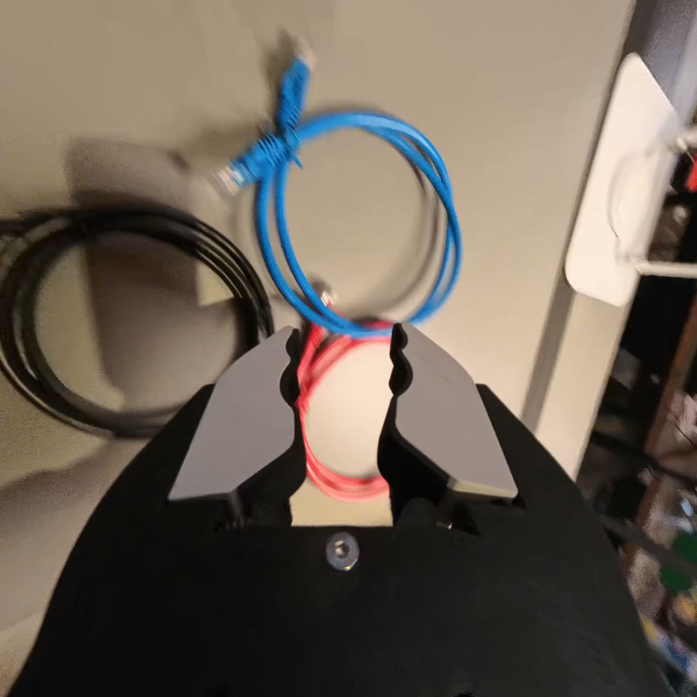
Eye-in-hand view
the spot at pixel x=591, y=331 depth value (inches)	15.0
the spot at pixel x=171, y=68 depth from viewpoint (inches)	5.5
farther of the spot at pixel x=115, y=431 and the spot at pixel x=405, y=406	spot at pixel x=115, y=431
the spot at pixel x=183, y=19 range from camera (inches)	5.4
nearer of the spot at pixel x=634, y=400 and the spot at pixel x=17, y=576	spot at pixel x=17, y=576
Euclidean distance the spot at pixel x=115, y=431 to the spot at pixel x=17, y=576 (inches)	3.8
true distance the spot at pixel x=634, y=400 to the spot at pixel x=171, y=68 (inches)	68.0
